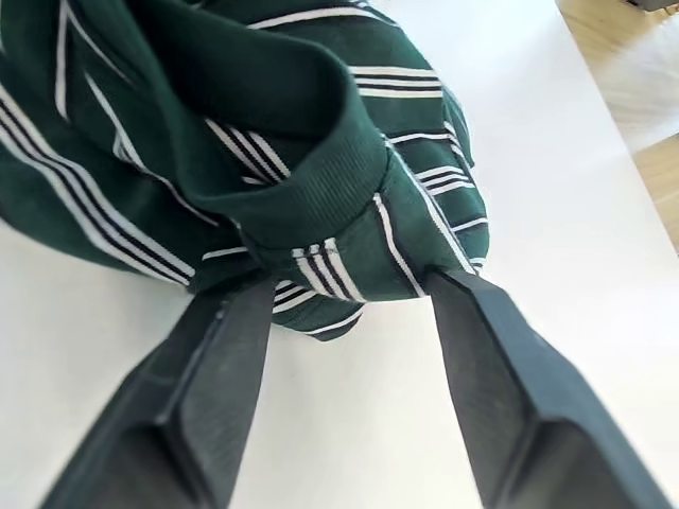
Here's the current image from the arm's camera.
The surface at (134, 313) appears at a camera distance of 10.0 cm.
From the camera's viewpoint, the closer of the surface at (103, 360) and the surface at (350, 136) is the surface at (350, 136).
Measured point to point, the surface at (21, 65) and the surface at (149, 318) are 8.1 cm apart.
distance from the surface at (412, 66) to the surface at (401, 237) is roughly 5.9 cm
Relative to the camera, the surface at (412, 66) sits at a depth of 10.4 cm.
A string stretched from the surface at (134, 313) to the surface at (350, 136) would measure 8.4 cm.
